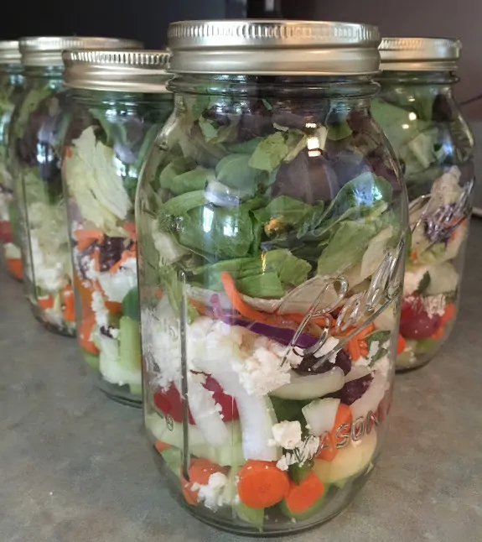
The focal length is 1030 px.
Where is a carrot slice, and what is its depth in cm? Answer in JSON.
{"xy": [250, 310], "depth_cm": 36.1}
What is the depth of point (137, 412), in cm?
46.1
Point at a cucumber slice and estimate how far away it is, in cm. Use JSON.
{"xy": [198, 440], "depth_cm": 38.6}
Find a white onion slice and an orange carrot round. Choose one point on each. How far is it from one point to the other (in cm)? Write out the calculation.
White onion slice: at (311, 385), depth: about 36.8 cm
Orange carrot round: at (332, 434), depth: about 38.1 cm
Offset in the image plane: about 2.1 cm
Depth offset = 38.1 - 36.8 = 1.3 cm
Total distance = sqrt(offset in the image plane^2 + depth offset^2) = sqrt(2.1^2 + 1.3^2) = 2.5 cm
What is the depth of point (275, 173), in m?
0.351
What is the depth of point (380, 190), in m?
0.369
